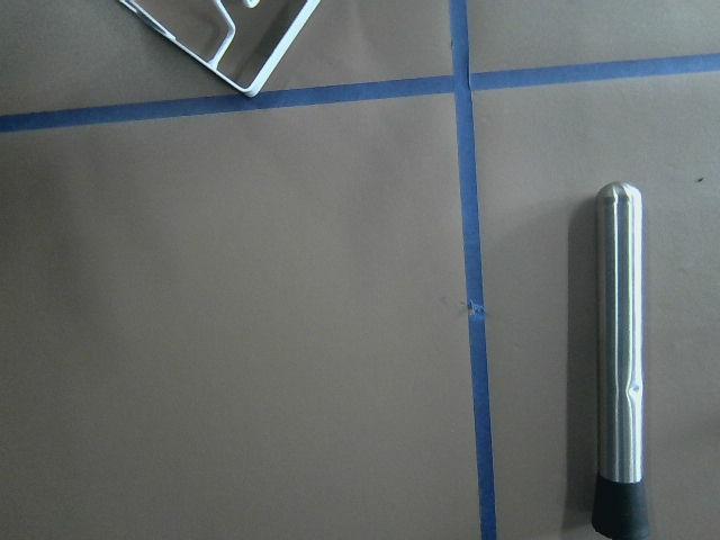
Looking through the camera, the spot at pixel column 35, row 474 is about 13 inches away.
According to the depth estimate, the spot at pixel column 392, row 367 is 13 inches from the camera.
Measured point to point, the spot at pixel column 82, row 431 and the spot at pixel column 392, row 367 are 8 inches apart.
